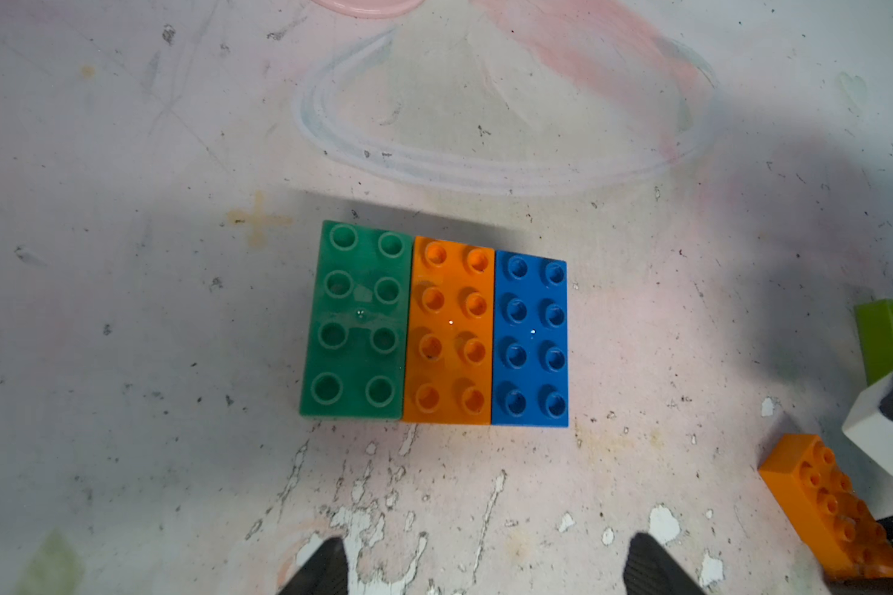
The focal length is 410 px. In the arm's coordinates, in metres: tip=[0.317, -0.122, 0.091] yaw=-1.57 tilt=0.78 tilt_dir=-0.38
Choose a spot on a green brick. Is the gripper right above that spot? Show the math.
Green brick: at (356, 319)
Spot straight below the gripper: (418, 486)
Error right in the picture ≈ -0.031 m
Error up in the picture ≈ 0.057 m
Picture right, in the arm's axes = (cos(yaw), sin(yaw)) = (cos(-1.57), sin(-1.57)) = (0.001, -1.000)
Picture up, in the arm's axes = (-sin(yaw), cos(yaw)) = (1.000, 0.001)
Move = error right × picture right + error up × picture up = -0.031 × (0.001, -1.000) + 0.057 × (1.000, 0.001) = (0.057, 0.031) m
Target = tip + move = (0.317, -0.122) + (0.057, 0.031) = (0.374, -0.091) m
Distance to move = √(0.057² + 0.031²) = 0.065 m
Lined up (within 0.02 m)? 0.065 ≥ 0.02, so no
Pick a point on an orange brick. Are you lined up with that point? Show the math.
Orange brick: at (450, 333)
Spot straight below the gripper: (418, 486)
Error right in the picture ≈ 0.002 m
Error up in the picture ≈ 0.054 m
Picture right, in the arm's axes = (cos(yaw), sin(yaw)) = (cos(-1.57), sin(-1.57)) = (0.001, -1.000)
Picture up, in the arm's axes = (-sin(yaw), cos(yaw)) = (1.000, 0.001)
Move = error right × picture right + error up × picture up = 0.002 × (0.001, -1.000) + 0.054 × (1.000, 0.001) = (0.054, -0.002) m
Target = tip + move = (0.317, -0.122) + (0.054, -0.002) = (0.371, -0.124) m
Distance to move = √(0.054² + (-0.002)²) = 0.054 m
Lined up (within 0.02 m)? 0.054 ≥ 0.02, so no
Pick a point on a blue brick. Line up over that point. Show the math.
Blue brick: at (530, 339)
Spot straight below the gripper: (418, 486)
Error right in the picture ≈ 0.034 m
Error up in the picture ≈ 0.053 m
Picture right, in the arm's axes = (cos(yaw), sin(yaw)) = (cos(-1.57), sin(-1.57)) = (0.001, -1.000)
Picture up, in the arm's axes = (-sin(yaw), cos(yaw)) = (1.000, 0.001)
Move = error right × picture right + error up × picture up = 0.034 × (0.001, -1.000) + 0.053 × (1.000, 0.001) = (0.053, -0.034) m
Target = tip + move = (0.317, -0.122) + (0.053, -0.034) = (0.370, -0.156) m
Distance to move = √(0.053² + (-0.034)²) = 0.063 m
Already lined up (within 0.02 m)? 0.063 ≥ 0.02, so no
